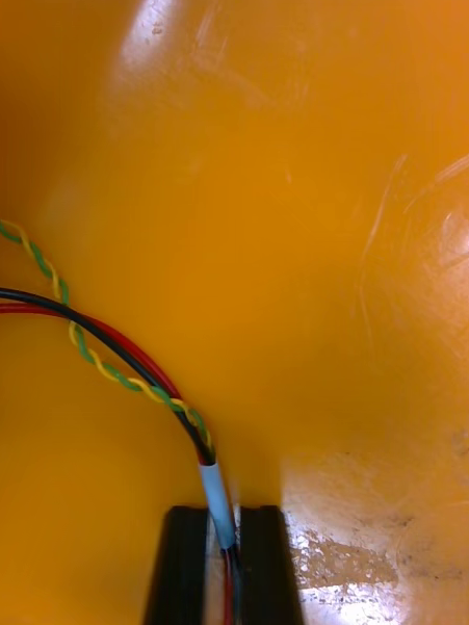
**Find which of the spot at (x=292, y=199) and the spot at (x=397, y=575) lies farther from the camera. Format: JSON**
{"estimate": "spot at (x=397, y=575)"}

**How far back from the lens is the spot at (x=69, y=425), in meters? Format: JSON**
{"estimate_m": 0.094}

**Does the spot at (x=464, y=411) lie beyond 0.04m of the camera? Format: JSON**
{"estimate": true}

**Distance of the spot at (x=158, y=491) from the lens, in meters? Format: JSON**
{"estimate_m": 0.098}

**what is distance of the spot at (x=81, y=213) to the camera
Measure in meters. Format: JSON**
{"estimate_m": 0.081}

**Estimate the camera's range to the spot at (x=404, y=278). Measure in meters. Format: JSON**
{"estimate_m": 0.084}

